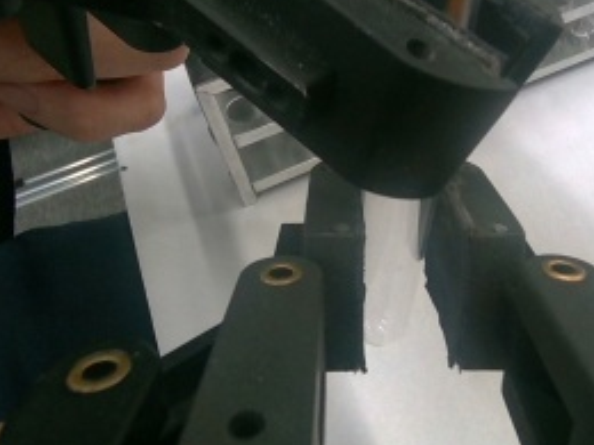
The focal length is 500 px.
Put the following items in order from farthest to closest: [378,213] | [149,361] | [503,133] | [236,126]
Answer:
1. [503,133]
2. [236,126]
3. [378,213]
4. [149,361]

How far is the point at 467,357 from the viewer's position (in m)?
0.081

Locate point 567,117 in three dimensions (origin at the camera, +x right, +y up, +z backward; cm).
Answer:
(13.9, 5.4, -23.8)

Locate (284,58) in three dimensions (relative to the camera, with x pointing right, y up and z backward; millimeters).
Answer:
(-2, 23, -70)

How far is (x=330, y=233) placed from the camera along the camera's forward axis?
0.078 metres

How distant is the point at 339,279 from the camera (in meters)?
0.079

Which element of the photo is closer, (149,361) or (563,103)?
(149,361)

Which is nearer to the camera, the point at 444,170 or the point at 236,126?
the point at 444,170

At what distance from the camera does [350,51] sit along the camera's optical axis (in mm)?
66

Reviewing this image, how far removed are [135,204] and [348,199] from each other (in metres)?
0.193

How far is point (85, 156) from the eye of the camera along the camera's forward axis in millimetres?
1300

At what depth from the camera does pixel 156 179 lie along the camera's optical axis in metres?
0.266

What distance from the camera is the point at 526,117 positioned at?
0.797ft

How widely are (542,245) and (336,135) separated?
0.522 ft

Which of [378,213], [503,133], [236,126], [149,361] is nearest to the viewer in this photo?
[149,361]

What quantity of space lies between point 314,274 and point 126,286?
232mm

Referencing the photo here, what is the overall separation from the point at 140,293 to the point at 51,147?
3.980ft

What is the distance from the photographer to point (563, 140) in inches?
9.05

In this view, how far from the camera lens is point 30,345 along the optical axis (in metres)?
0.266

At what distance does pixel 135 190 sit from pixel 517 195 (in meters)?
0.188

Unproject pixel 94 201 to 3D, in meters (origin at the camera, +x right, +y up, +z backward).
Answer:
(-0.463, 0.049, -1.205)

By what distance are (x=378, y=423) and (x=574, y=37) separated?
0.221 meters
